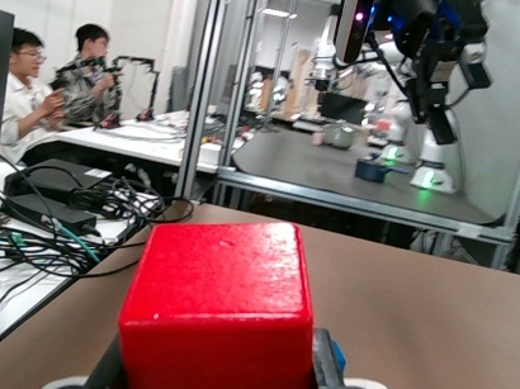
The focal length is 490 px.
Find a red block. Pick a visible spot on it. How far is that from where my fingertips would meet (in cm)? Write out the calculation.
Where the fingertips would meet: pixel (223, 353), depth ≈ 16.4 cm
Red block: pixel (214, 321), depth ≈ 11.8 cm
Forward = object depth − fingertip depth = 11.8 − 16.4 = -4.6 cm
Right of the fingertips ≈ 0.1 cm
Down from the fingertips ≈ -2.5 cm
Distance = √(forward² + right² + down²) = √((-4.6)² + 0.1² + (-2.5)²) = 5.2 cm
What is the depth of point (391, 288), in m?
1.048
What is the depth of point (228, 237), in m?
0.150
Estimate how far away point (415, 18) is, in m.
0.577
